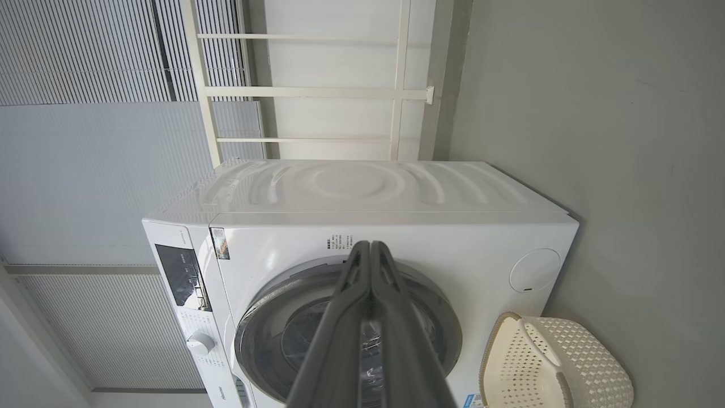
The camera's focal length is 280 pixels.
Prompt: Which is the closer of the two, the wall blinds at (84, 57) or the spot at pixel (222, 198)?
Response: The spot at pixel (222, 198)

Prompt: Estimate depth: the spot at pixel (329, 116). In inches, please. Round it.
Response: 50in

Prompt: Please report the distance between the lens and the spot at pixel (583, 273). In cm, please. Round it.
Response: 52cm

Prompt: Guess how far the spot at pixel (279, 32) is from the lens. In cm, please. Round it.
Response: 111cm

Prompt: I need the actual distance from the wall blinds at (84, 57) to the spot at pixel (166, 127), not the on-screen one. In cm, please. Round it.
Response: 43cm

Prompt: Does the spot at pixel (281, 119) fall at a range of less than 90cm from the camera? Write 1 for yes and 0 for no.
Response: 0

